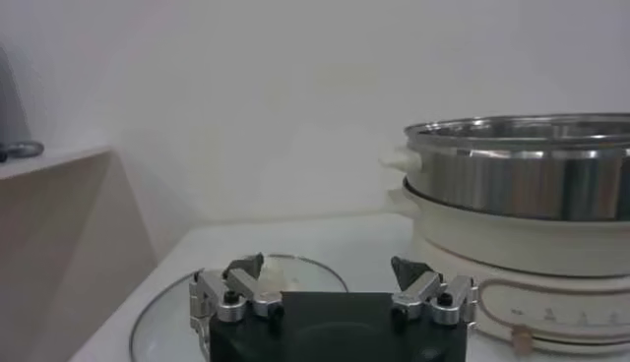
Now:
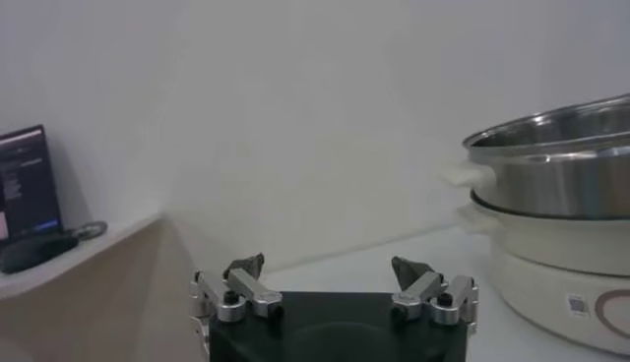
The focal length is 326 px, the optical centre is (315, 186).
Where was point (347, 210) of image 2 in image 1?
[298, 177]
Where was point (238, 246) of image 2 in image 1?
[184, 194]
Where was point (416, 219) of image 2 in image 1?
[363, 199]
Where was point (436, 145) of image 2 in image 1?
[395, 130]
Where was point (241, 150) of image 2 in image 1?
[202, 98]
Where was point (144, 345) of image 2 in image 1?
[73, 277]
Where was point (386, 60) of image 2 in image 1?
[363, 35]
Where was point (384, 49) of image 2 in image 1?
[363, 24]
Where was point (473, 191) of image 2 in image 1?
[406, 177]
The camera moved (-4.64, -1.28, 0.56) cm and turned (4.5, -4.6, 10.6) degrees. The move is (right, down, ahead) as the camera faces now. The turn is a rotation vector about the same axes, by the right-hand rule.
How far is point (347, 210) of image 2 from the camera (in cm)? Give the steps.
Same point in image 1: (298, 177)
Lens distortion: small
With the camera's turn undone = (298, 177) rotated by (-4.5, 4.6, -10.6) degrees = (325, 203)
Shift in x = 325 - 347 = -22 px
Pixels from centre = 325 - 315 = 10 px
Depth = (focal length × move right - pixels from centre × move ahead) / shift = (326 × (-4.64) - 10 × 0.56) / (-22) = (-1512.64 - 5.6) / (-22) = -1518.24 / (-22) = 69.0 cm
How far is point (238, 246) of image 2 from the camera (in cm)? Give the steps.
Same point in image 1: (184, 194)
Lens distortion: small
With the camera's turn undone = (184, 194) rotated by (-4.5, 4.6, -10.6) degrees = (218, 240)
Shift in x = 218 - 238 = -20 px
Pixels from centre = 218 - 315 = -97 px
Depth = (focal length × move right - pixels from centre × move ahead) / shift = (326 × (-4.64) - (-97) × 0.56) / (-20) = (-1512.64 - (-54.32)) / (-20) = -1458.32 / (-20) = 72.9 cm
